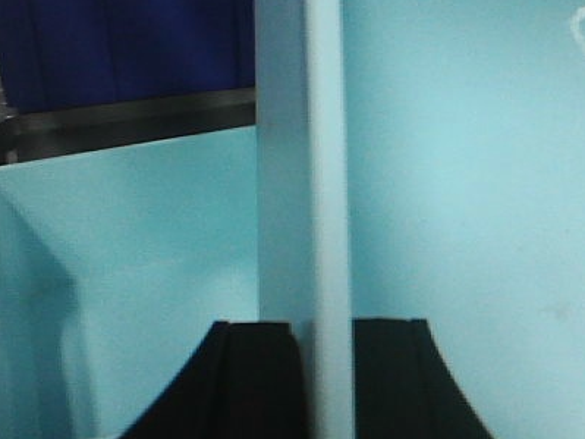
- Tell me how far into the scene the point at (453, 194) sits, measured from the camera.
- Seen from the camera, the point at (453, 194) lies at a depth of 18.8 cm.
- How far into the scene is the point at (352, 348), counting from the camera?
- The distance from the camera to the point at (352, 348) is 9.7 cm.
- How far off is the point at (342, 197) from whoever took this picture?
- Seen from the camera, the point at (342, 197) lies at a depth of 10.3 cm.
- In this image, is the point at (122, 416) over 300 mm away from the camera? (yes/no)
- Yes
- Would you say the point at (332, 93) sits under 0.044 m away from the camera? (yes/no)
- No
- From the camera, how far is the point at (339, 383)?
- The distance between the lens and the point at (339, 383) is 8.8 cm.
